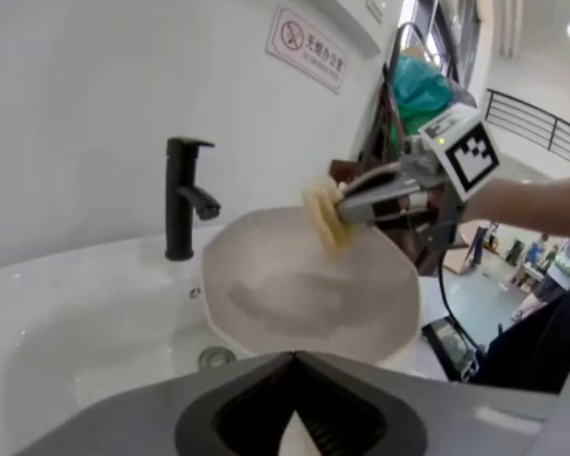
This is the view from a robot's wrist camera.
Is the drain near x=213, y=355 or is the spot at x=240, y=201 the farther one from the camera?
The spot at x=240, y=201
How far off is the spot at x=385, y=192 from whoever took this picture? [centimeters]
21.5 cm
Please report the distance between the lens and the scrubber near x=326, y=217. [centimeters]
23.5 cm
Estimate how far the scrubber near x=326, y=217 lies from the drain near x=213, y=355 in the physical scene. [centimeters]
29.3 cm
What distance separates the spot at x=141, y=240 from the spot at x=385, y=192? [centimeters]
37.9 cm
